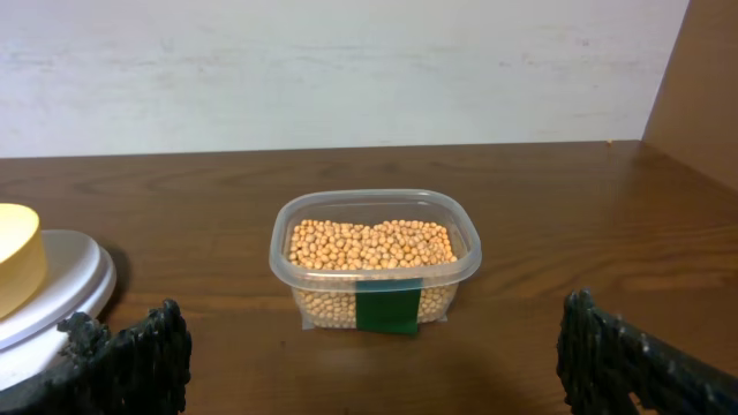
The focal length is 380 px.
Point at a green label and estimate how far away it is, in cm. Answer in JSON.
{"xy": [385, 306], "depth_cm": 27.4}
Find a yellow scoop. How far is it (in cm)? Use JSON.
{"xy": [21, 246], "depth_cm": 25.5}
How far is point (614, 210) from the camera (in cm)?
45.0
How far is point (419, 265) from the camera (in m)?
0.291
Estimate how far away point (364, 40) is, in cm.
53.4
